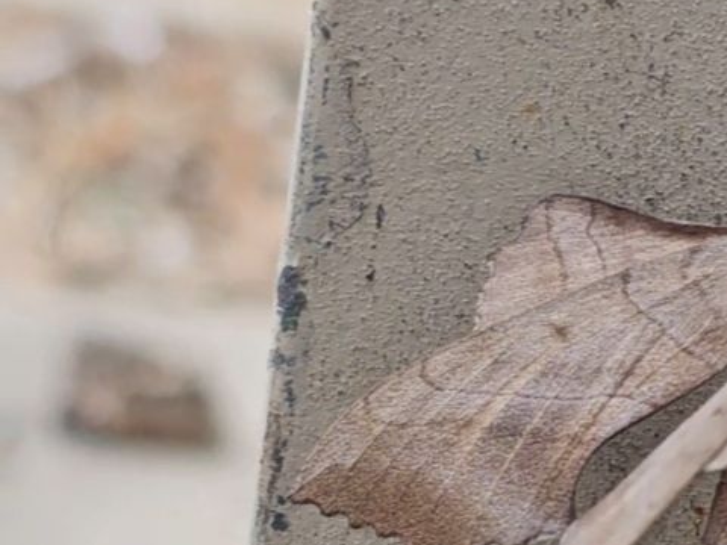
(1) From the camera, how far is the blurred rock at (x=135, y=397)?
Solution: 1.83 m from the camera.
